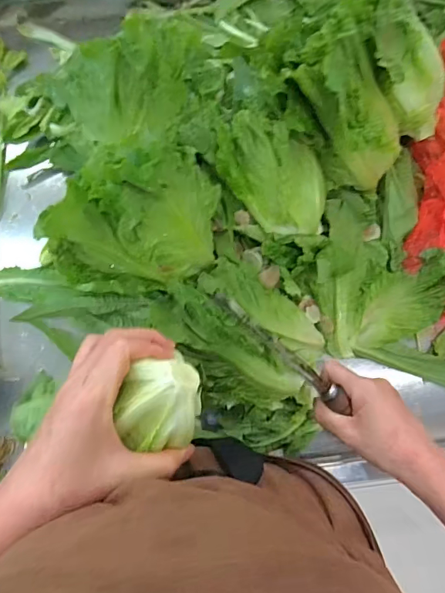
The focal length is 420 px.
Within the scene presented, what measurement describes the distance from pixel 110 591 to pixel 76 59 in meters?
0.508

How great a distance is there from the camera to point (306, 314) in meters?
0.584

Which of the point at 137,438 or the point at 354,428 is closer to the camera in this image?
the point at 137,438

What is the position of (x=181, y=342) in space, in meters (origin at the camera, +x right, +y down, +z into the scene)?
(-0.052, 0.057, 0.532)

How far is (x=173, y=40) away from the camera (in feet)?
1.616

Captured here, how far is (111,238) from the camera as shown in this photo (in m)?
0.501

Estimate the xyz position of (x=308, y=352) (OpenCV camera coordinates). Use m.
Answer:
(0.114, 0.074, 0.563)

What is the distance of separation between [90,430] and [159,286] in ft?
0.943

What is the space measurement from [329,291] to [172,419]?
1.110 feet

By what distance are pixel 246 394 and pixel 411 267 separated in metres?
0.289

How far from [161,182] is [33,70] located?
37.1cm

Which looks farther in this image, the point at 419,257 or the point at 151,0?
the point at 151,0

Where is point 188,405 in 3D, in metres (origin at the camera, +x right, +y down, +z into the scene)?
(-0.024, 0.078, 0.304)

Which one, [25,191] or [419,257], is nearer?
[419,257]

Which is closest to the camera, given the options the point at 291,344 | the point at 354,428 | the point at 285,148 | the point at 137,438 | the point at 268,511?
the point at 268,511

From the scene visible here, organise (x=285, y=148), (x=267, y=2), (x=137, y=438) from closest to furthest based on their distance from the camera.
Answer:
(x=137, y=438) → (x=285, y=148) → (x=267, y=2)

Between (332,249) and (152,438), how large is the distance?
0.357 meters

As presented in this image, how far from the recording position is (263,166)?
50.2 cm

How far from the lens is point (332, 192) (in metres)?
0.578

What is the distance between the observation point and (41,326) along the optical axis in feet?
2.056

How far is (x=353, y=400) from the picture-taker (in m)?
0.402

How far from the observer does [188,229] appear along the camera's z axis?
51.8 cm

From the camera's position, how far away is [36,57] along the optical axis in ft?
2.172
